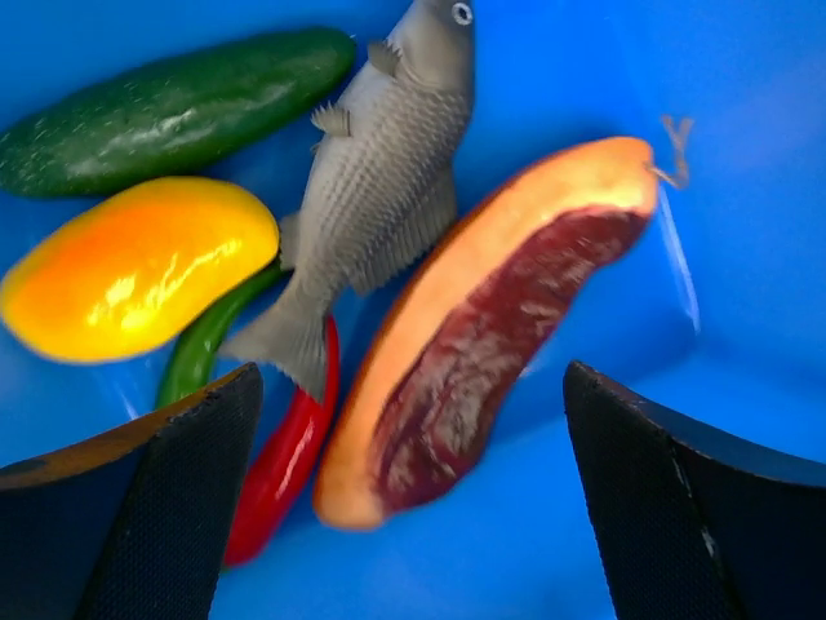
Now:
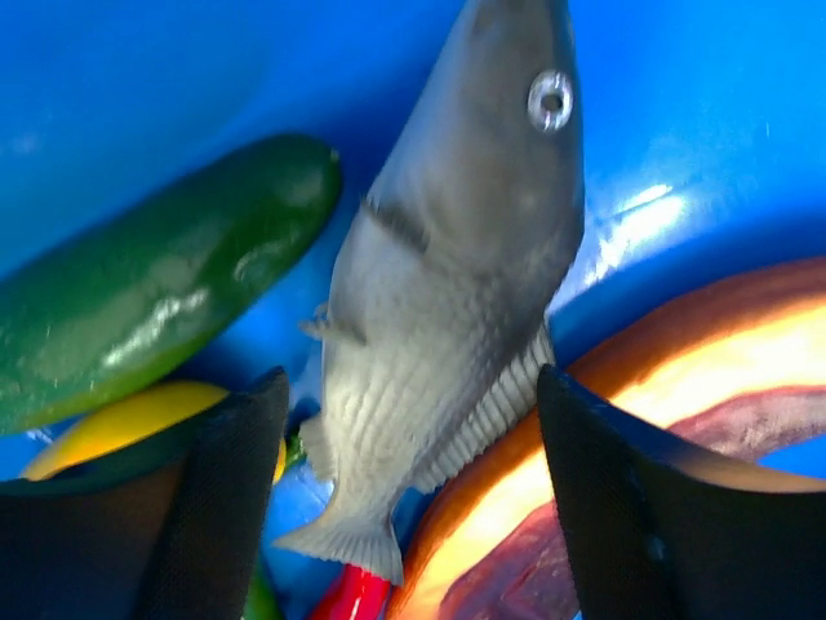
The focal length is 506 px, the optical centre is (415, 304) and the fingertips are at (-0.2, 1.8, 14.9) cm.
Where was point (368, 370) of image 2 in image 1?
[346, 157]
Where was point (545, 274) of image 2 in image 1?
[458, 108]
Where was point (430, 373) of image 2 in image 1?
[385, 163]
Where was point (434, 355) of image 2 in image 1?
[390, 147]
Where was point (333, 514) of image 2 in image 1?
[287, 300]
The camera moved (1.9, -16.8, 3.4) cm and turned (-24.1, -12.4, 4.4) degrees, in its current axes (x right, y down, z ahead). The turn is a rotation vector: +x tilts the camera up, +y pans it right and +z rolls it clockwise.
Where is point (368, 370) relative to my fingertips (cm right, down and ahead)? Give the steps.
In image 1: (346, 157)
Lens distortion: small
With the camera's turn undone = (346, 157) rotated by (24.1, 12.4, -4.4) degrees = (431, -119)
Parallax in y = -119 - 370 = -489 px
Pixels from centre = -119 - 304 = -423 px
Depth = (focal length * move down - pixels from centre * move ahead) / parallax = (506 * (-16.8) - (-423) * 3.4) / (-489) = (-8500.8 - (-1438.2)) / (-489) = -7062.6 / (-489) = 14.4 cm
Right of the camera = (x - centre x) * depth / focal length = (368 - 415) * 14.4 / 506 = -1.3 cm
Down from the camera = (y - centre y) * depth / focal length = (370 - 304) * 14.4 / 506 = 1.9 cm
From the fingertips = (right, down, depth) - fingertips = (-1.3, 1.9, 14.4) - (-0.2, 1.8, 14.9) = (-1.1, 0.1, -0.5) cm
If I closed now, would that point be between the fingertips? yes
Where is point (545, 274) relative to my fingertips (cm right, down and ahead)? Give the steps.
In image 1: (458, 108)
Lens distortion: small
With the camera's turn undone = (458, 108) rotated by (24.1, 12.4, -4.4) degrees = (577, -238)
Parallax in y = -238 - 274 = -512 px
Pixels from centre = -238 - 304 = -542 px
Depth = (focal length * move down - pixels from centre * move ahead) / parallax = (506 * (-16.8) - (-542) * 3.4) / (-512) = (-8500.8 - (-1842.8)) / (-512) = -6658 / (-512) = 13.0 cm
Right of the camera = (x - centre x) * depth / focal length = (545 - 415) * 13.0 / 506 = 3.3 cm
Down from the camera = (y - centre y) * depth / focal length = (274 - 304) * 13.0 / 506 = -0.8 cm
From the fingertips = (right, down, depth) - fingertips = (3.3, -0.8, 13.0) - (-0.2, 1.8, 14.9) = (3.5, -2.6, -1.9) cm
If I closed now, would that point be between the fingertips? no
